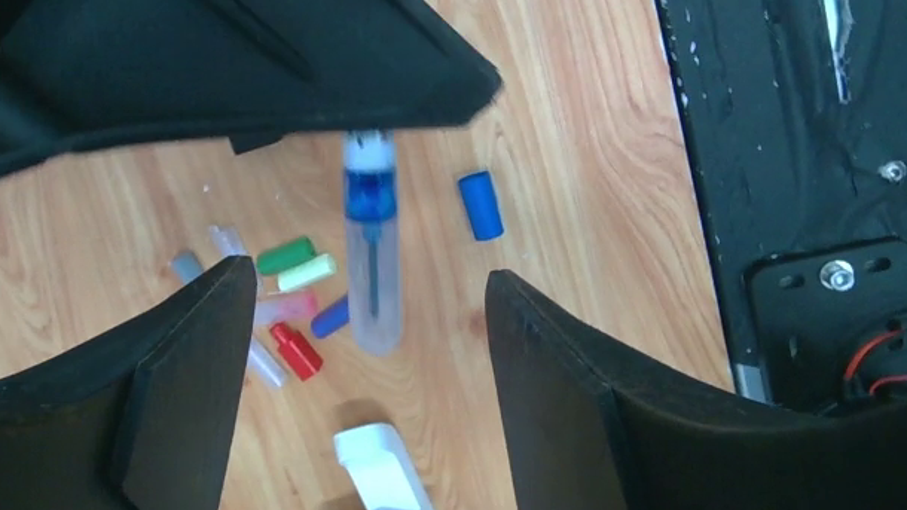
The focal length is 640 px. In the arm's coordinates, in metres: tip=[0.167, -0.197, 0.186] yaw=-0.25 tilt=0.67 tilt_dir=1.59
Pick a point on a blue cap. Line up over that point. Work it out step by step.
Blue cap: at (478, 197)
Going straight down, the gripper lands at: (444, 155)
Error right in the image ≈ 0.018 m
Error up in the image ≈ -0.017 m
Image right, in the arm's axes = (cos(yaw), sin(yaw)) = (cos(-0.25), sin(-0.25)) = (0.969, -0.247)
Image up, in the arm's axes = (-sin(yaw), cos(yaw)) = (0.247, 0.969)
Move = error right · image right + error up · image up = 0.018 · (0.969, -0.247) + (-0.017) · (0.247, 0.969) = (0.013, -0.021) m
Target = tip + move = (0.167, -0.197) + (0.013, -0.021) = (0.180, -0.218) m
Distance to move = √(0.013² + (-0.021)²) = 0.025 m
Lined up before the move (within 0.02 m)? 0.025 ≥ 0.02, so no
